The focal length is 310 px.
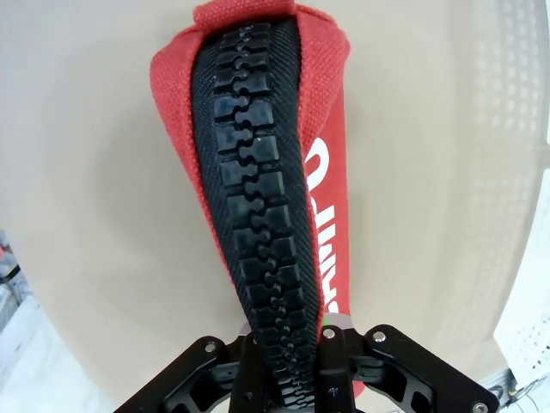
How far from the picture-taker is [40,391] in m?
0.84

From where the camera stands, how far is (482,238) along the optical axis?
0.21 meters

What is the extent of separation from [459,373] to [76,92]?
220 mm

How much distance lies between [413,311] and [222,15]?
0.811 feet

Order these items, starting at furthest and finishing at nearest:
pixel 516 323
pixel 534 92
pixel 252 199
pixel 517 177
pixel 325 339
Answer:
pixel 516 323 → pixel 517 177 → pixel 534 92 → pixel 325 339 → pixel 252 199

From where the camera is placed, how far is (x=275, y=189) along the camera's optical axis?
6.9 cm

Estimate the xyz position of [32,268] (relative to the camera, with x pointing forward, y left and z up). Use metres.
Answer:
(0.190, 0.194, -0.045)

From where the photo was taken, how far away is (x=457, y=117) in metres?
0.17

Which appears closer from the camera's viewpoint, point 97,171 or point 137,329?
point 97,171

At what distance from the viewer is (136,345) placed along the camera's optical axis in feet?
0.75

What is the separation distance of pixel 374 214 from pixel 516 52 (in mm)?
160

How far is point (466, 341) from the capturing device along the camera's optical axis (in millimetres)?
266

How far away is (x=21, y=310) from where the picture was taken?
1103 millimetres

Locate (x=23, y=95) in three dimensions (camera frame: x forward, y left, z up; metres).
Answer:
(0.139, 0.159, 0.073)

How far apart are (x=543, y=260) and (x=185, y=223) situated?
0.28 m

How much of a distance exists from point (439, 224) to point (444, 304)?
85mm

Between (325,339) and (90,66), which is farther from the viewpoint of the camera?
(90,66)

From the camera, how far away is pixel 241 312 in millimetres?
218

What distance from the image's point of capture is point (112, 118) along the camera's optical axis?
15.4 cm

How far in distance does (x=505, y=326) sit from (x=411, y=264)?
16.1cm

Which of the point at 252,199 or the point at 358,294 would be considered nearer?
the point at 252,199

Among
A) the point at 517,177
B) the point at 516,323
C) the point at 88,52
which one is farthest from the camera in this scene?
the point at 516,323

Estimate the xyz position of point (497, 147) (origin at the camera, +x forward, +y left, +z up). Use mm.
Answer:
(179, -155, 45)
